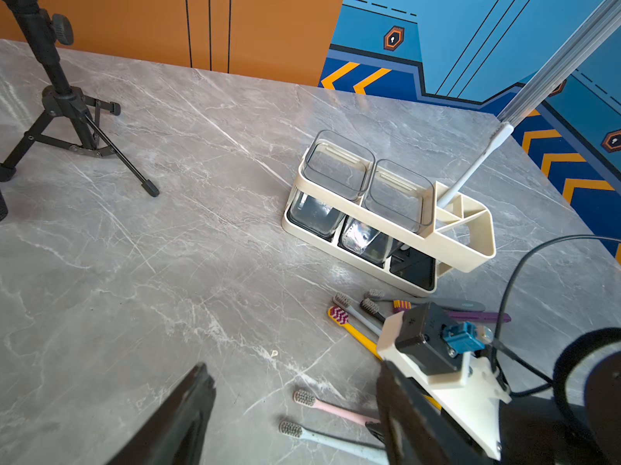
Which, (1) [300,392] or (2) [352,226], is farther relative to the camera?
(2) [352,226]

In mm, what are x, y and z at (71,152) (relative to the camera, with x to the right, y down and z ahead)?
(-319, -100, 328)

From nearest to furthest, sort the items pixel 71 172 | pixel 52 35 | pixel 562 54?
pixel 52 35, pixel 71 172, pixel 562 54

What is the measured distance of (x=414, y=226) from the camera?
285mm

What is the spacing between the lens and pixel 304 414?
0.859 feet

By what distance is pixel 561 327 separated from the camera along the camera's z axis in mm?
422

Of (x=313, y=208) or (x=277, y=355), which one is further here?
(x=313, y=208)

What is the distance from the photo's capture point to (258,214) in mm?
365

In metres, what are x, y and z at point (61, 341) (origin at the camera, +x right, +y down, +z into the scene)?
(-0.232, 0.095, 0.231)

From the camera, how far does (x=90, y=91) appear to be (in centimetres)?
39.0

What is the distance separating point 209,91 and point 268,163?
0.190m

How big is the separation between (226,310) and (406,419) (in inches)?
9.52

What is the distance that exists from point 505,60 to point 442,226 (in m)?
0.619

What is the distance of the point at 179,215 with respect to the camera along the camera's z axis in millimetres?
329

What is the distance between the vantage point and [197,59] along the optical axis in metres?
0.503

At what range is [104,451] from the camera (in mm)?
206

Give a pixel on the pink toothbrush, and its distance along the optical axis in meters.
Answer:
(334, 409), 0.269 meters

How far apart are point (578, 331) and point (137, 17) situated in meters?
0.863

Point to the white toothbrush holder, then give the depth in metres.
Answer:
[455,249], 0.286 metres
